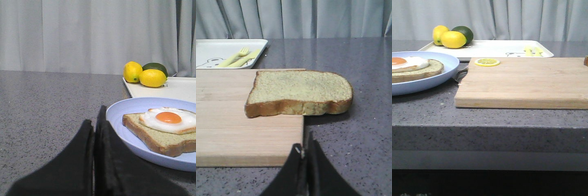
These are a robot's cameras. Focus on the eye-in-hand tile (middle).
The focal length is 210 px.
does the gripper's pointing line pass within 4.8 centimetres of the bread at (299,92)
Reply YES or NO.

YES

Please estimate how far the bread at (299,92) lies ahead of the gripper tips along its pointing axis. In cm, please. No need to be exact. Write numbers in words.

seventeen centimetres

